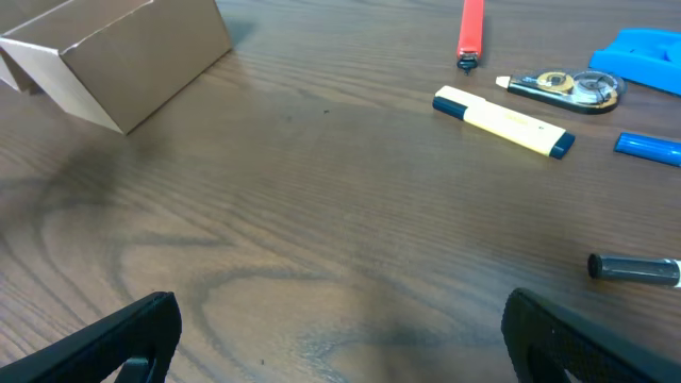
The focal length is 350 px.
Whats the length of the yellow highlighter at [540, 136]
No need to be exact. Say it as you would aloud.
eleven centimetres
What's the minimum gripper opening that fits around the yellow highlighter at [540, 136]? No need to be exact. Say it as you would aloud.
two centimetres
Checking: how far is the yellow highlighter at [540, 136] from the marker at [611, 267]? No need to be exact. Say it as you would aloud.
eleven centimetres
